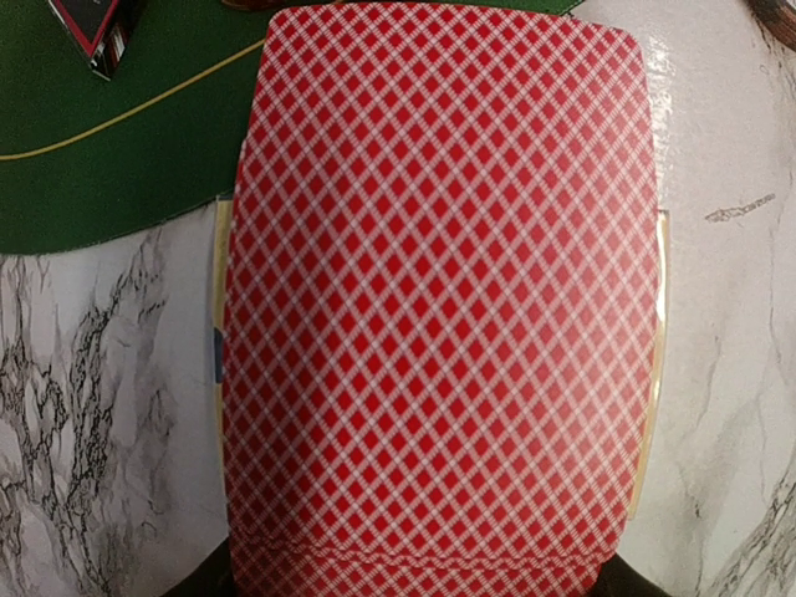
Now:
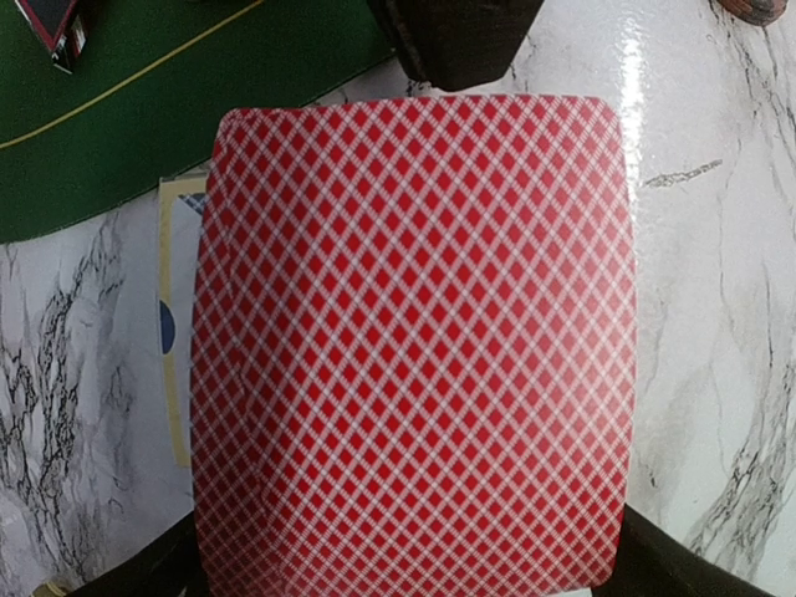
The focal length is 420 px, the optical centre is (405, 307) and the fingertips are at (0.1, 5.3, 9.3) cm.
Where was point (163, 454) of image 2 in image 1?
[204, 480]
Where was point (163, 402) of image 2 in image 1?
[206, 428]
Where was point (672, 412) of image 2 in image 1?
[719, 445]
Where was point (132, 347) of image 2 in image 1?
[174, 371]
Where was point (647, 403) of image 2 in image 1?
[697, 436]
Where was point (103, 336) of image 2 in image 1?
[143, 357]
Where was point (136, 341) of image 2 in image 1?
[178, 365]
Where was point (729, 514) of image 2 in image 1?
[765, 543]
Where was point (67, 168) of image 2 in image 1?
[106, 180]
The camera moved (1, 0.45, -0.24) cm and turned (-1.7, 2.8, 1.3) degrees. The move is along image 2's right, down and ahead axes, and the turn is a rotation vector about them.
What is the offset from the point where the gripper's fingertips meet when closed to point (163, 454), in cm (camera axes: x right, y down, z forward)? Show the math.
Match in image 1: (204, 480)
Lens distortion: too large to triangulate
Depth by eye ≈ 10.4 cm
Right of the camera ≈ -7.1 cm
Down from the camera ≈ 4.3 cm
Offset = (right, down, depth) - fingertips = (-7.1, 4.3, 10.4) - (0.1, 5.3, 9.3) = (-7.2, -1.0, 1.1) cm
Is that point where the fingertips would close? no
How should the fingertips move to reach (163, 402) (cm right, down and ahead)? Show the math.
Match in image 1: (206, 428)
Lens distortion: too large to triangulate
Depth by eye ≈ 10.2 cm
Right of the camera ≈ -6.8 cm
Down from the camera ≈ 2.7 cm
Offset = (right, down, depth) - fingertips = (-6.8, 2.7, 10.2) - (0.1, 5.3, 9.3) = (-6.9, -2.6, 0.9) cm
Is that point where the fingertips would close? no
